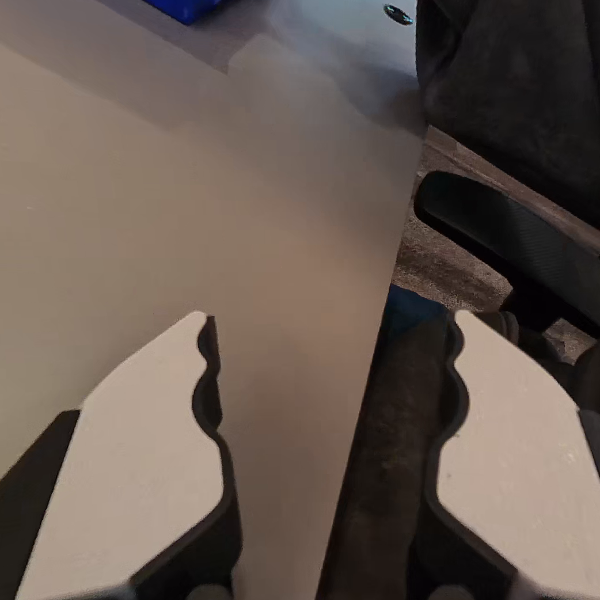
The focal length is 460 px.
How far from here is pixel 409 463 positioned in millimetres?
255

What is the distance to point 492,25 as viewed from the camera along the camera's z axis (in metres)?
0.30

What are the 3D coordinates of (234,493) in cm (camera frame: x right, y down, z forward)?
(-1.0, 3.2, 7.2)

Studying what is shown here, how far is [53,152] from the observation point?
0.26 metres

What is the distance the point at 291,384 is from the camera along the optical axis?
0.714ft

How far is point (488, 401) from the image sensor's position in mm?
87

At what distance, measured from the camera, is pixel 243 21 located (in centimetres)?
40.3

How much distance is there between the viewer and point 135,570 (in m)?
0.06

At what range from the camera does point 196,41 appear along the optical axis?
36.1 cm

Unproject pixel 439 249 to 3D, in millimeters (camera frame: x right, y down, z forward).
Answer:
(465, -154, 1517)

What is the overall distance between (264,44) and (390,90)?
0.373 feet

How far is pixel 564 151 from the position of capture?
0.31 m

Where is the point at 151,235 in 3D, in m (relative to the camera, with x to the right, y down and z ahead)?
(-0.073, -0.030, 0.244)
